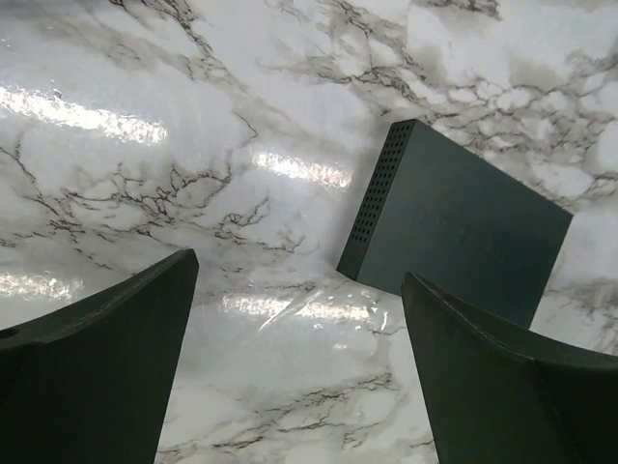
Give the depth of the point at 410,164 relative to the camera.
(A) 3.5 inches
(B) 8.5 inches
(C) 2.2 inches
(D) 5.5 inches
(B)
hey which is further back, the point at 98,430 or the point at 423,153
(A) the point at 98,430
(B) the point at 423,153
(B)
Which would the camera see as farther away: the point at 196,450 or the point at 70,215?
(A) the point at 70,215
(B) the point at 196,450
(B)
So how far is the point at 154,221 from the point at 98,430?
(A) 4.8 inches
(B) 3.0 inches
(A)
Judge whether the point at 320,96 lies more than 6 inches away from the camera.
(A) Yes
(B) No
(A)
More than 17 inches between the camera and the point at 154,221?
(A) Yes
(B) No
(B)
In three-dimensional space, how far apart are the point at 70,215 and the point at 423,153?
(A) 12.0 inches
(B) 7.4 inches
(B)
